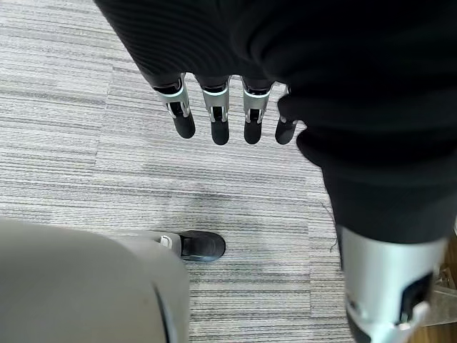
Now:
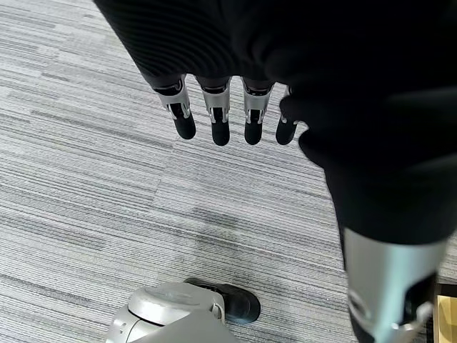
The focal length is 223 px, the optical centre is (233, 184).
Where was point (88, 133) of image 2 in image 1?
[2, 100]
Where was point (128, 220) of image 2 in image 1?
[71, 188]
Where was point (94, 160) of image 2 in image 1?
[16, 129]
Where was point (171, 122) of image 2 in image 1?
[97, 74]
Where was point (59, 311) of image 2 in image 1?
hidden
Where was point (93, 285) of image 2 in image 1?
hidden
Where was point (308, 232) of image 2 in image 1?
[262, 170]
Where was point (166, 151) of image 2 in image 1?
[99, 108]
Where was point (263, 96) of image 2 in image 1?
on the gripper
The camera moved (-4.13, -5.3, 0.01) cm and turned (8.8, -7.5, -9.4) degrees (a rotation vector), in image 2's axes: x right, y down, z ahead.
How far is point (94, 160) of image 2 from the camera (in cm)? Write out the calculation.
In image 1: (16, 129)
Lens distortion: small
With the camera's turn undone = (16, 129) rotated by (-8.8, 7.5, 9.4) degrees = (80, 140)
Disparity in y = 140 - 160 = -20 px
Pixels from centre = 140 - 184 = -44 px
Depth = (focal length * move down - pixels from centre * move ahead) / disparity = (223 * (-5.3) - (-44) * 0.01) / (-20) = (-1181.9 - (-0.44)) / (-20) = -1181.46 / (-20) = 59.1 cm
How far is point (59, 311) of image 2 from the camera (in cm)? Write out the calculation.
In image 1: hidden, so can't triangulate
Estimated depth ~ 47.7 cm
